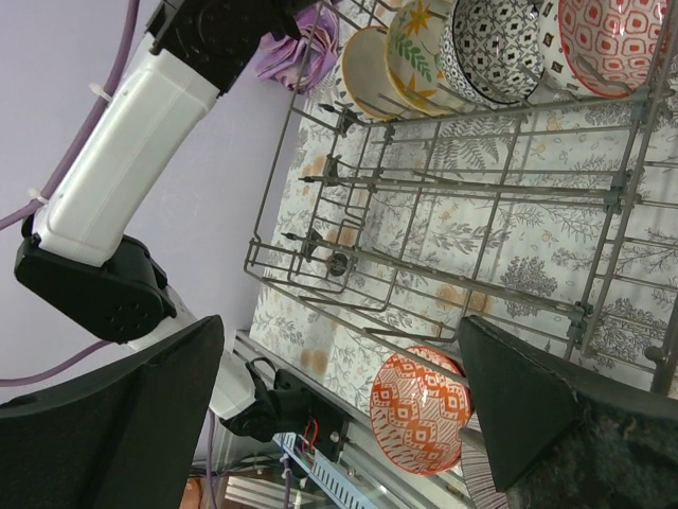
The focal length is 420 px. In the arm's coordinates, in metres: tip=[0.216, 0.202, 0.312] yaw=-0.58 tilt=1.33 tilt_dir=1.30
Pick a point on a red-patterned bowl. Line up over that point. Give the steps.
Red-patterned bowl: at (608, 36)
Going straight down, the gripper lands at: (637, 353)
Gap right in the picture ≈ 0.043 m (measured in the arm's xy plane; from this camera angle, the point appears left of the landing spot)
Gap up in the picture ≈ 0.253 m
Picture right, in the arm's axes = (cos(yaw), sin(yaw)) = (cos(-0.58), sin(-0.58)) = (0.836, -0.548)
Picture up, in the arm's axes = (-sin(yaw), cos(yaw)) = (0.548, 0.836)
Move = gap right * picture right + gap up * picture up = 0.043 * (0.836, -0.548) + 0.253 * (0.548, 0.836) = (0.175, 0.188) m
Target = tip + move = (0.216, 0.202) + (0.175, 0.188) = (0.391, 0.390) m
Distance to move = sqrt(0.175^2 + 0.188^2) = 0.257 m
Lined up before moving (within 0.02 m)? 0.257 >= 0.02, so no
